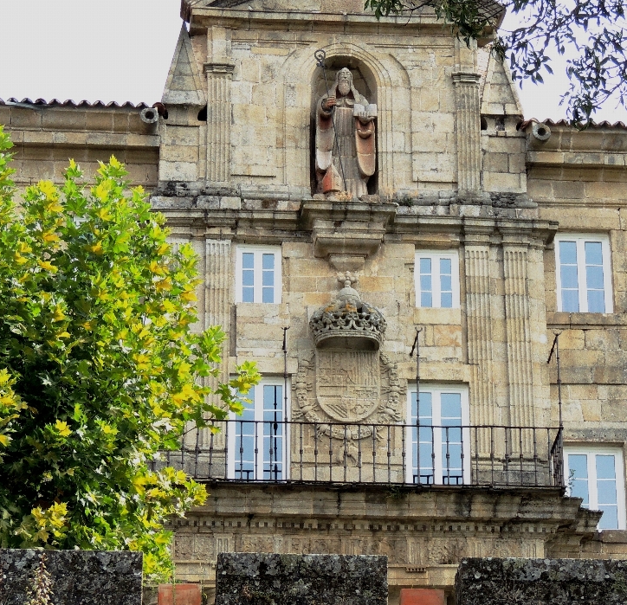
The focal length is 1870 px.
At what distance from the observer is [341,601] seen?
1171 cm

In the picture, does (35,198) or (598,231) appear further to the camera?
(598,231)

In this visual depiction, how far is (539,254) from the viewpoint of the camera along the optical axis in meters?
24.5

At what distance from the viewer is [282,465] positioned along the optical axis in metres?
23.0

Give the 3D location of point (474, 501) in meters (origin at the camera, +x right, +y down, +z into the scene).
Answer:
(1.93, 2.39, 22.45)

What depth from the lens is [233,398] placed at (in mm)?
17749

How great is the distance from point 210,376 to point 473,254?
393 cm

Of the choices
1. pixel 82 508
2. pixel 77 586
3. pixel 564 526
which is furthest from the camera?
pixel 564 526

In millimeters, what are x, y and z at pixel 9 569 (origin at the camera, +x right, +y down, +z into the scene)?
(-1859, 1634, 11472)

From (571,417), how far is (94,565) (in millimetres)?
13135

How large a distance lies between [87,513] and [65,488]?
0.35 m

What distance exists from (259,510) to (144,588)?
8.92m

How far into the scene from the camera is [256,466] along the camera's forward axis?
2298 centimetres

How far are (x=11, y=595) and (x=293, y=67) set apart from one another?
14.5m

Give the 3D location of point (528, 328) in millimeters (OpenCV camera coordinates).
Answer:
(2772, 335, 24059)

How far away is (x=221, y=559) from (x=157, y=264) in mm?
6123

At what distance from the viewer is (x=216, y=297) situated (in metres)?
23.7

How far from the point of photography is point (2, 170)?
16855 mm

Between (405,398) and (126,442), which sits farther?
(405,398)

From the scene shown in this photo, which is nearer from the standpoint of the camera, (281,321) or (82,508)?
(82,508)

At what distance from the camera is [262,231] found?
2423cm

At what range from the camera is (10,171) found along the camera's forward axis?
17.0m

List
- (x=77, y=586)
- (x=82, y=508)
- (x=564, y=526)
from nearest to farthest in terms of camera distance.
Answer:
(x=77, y=586) → (x=82, y=508) → (x=564, y=526)
